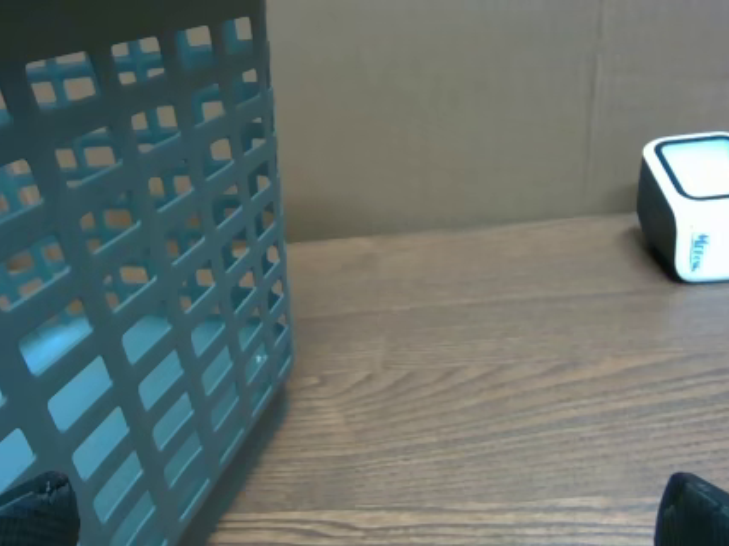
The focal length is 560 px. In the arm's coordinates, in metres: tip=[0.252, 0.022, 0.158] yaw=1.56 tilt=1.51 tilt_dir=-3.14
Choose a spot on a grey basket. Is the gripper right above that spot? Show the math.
Grey basket: pixel (128, 393)
Going straight down, the gripper lands: below the picture
Gap right in the picture ≈ -0.091 m
Gap up in the picture ≈ 0.097 m
Picture right, in the arm's axes = (cos(yaw), sin(yaw)) = (cos(1.56), sin(1.56)) = (0.011, 1.000)
Picture up, in the arm's axes = (-sin(yaw), cos(yaw)) = (-1.000, 0.011)
Move = gap right × picture right + gap up × picture up = -0.091 × (0.011, 1.000) + 0.097 × (-1.000, 0.011) = (-0.098, -0.090) m
Goal = tip + move = (0.252, 0.022) + (-0.098, -0.090) = (0.154, -0.068) m
Length of the move = √((-0.098)² + (-0.090)²) = 0.133 m
Lined up (within 0.02 m)? 0.133 ≥ 0.02, so no
